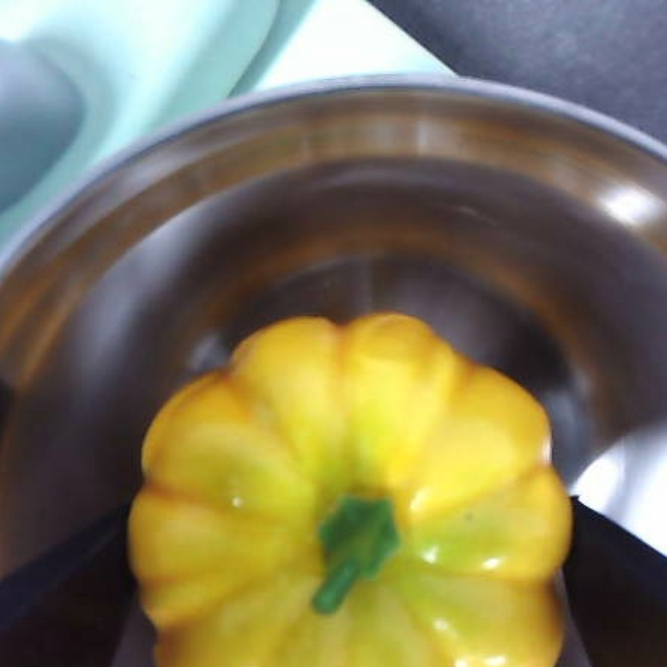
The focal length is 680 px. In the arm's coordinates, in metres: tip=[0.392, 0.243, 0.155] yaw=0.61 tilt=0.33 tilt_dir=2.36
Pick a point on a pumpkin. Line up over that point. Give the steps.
Pumpkin: pixel (307, 425)
Where the gripper would land: (353, 524)
Offset right in the picture ≈ -0.006 m
Offset up in the picture ≈ 0.021 m
Picture right, in the arm's axes = (cos(yaw), sin(yaw)) = (cos(0.61), sin(0.61)) = (0.820, 0.573)
Picture up, in the arm's axes = (-sin(yaw), cos(yaw)) = (-0.573, 0.820)
Move = offset right × picture right + offset up × picture up = -0.006 × (0.820, 0.573) + 0.021 × (-0.573, 0.820) = (-0.017, 0.014) m
Goal = tip + move = (0.392, 0.243) + (-0.017, 0.014) = (0.375, 0.257) m
Length of the move = √((-0.017)² + 0.014²) = 0.022 m
Lined up to begin with (within 0.02 m)? 0.022 ≥ 0.02, so no
